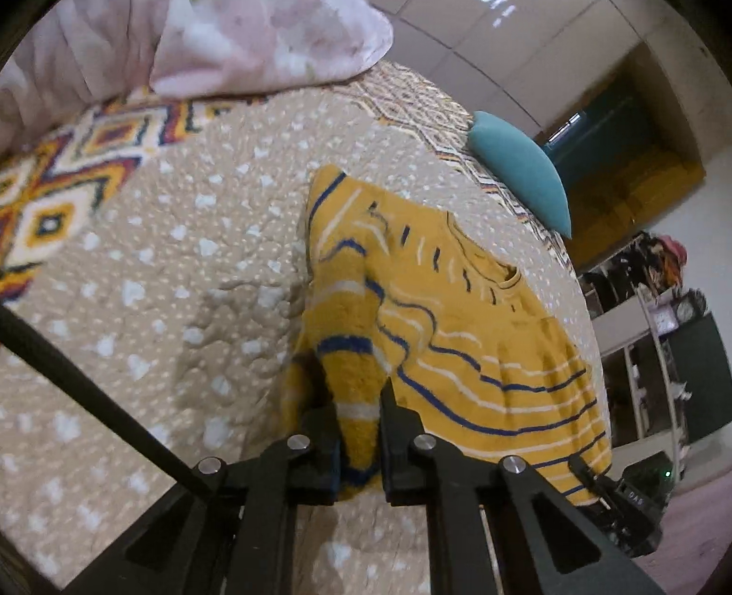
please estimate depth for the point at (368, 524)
Approximately 144 millimetres
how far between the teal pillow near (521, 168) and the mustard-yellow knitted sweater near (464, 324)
Approximately 644 millimetres
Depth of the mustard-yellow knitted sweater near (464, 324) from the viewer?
Approximately 241 millimetres
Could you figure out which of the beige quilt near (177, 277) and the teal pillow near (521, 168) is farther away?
The teal pillow
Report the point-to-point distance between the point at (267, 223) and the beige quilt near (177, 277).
Approximately 87 millimetres
